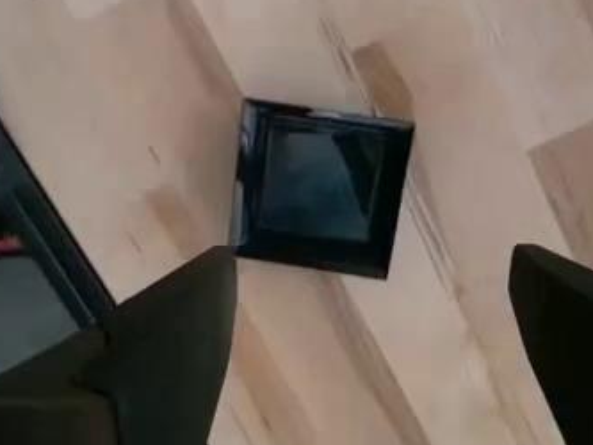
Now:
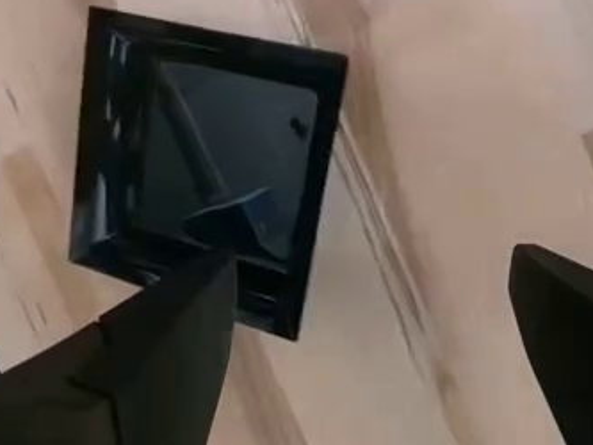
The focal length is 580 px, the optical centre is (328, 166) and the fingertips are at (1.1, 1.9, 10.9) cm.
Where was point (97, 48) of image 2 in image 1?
[247, 125]
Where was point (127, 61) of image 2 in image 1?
[265, 131]
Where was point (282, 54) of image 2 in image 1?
[372, 121]
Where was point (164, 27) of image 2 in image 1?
[295, 110]
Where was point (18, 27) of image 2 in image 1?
[157, 104]
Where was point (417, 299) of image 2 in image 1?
[441, 245]
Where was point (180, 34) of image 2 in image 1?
[305, 114]
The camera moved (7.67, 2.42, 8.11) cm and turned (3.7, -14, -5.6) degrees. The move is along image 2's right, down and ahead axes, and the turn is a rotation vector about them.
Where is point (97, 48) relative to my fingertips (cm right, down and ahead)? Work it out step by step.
Same point in image 1: (247, 125)
Lens distortion: small
Corrected for the turn = (247, 125) rotated by (-3.7, 14, 5.6) degrees = (392, 162)
Shift in x = 392 - 97 = 295 px
Pixels from centre = 392 - 328 = 64 px
Depth = (focal length * move right - pixels from centre * move ahead) / shift = (580 * 7.67 - 64 * 8.11) / 295 = (4448.6 - 519.04) / 295 = 3929.56 / 295 = 13.3 cm
Right of the camera = (x - centre x) * depth / focal length = (97 - 328) * 13.3 / 580 = -5.3 cm
Down from the camera = (y - centre y) * depth / focal length = (48 - 166) * 13.3 / 580 = -2.7 cm
From the fingertips = (right, down, depth) - fingertips = (-5.3, -2.7, 13.3) - (1.1, 1.9, 10.9) = (-6.4, -4.6, 2.4) cm
Is that point where the fingertips would close? no
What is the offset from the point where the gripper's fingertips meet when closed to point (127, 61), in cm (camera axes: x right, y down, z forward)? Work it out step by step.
Same point in image 1: (265, 131)
Lens distortion: small
Corrected for the turn = (265, 131) rotated by (-3.7, 14, 5.6) degrees = (409, 170)
Shift in x = 409 - 127 = 282 px
Pixels from centre = 409 - 328 = 81 px
Depth = (focal length * move right - pixels from centre * move ahead) / shift = (580 * 7.67 - 81 * 8.11) / 282 = (4448.6 - 656.91) / 282 = 3791.69 / 282 = 13.4 cm
Right of the camera = (x - centre x) * depth / focal length = (127 - 328) * 13.4 / 580 = -4.6 cm
Down from the camera = (y - centre y) * depth / focal length = (61 - 166) * 13.4 / 580 = -2.4 cm
From the fingertips = (right, down, depth) - fingertips = (-4.6, -2.4, 13.4) - (1.1, 1.9, 10.9) = (-5.7, -4.3, 2.5) cm
Is that point where the fingertips would close? no
